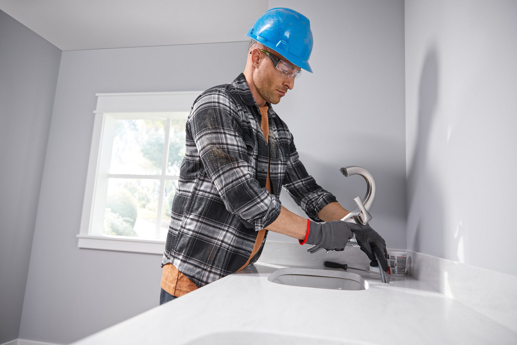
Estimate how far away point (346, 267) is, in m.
1.227
